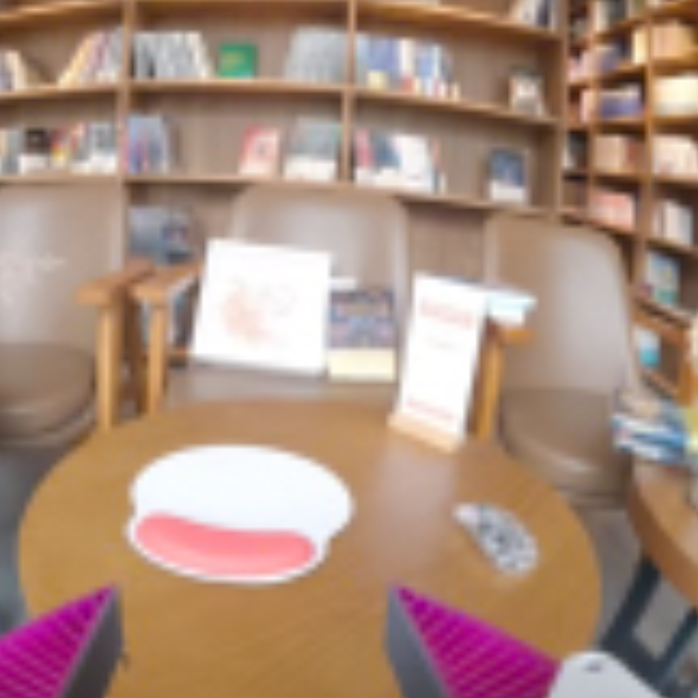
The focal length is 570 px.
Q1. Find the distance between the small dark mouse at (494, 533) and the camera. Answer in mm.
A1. 558 millimetres.

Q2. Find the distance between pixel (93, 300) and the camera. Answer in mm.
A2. 991 millimetres.

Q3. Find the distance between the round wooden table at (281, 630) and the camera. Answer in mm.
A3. 413 millimetres.

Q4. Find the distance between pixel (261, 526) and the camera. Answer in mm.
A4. 539 millimetres.

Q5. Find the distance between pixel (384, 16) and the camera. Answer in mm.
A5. 2050 millimetres.

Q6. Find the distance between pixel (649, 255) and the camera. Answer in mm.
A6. 3028 millimetres.

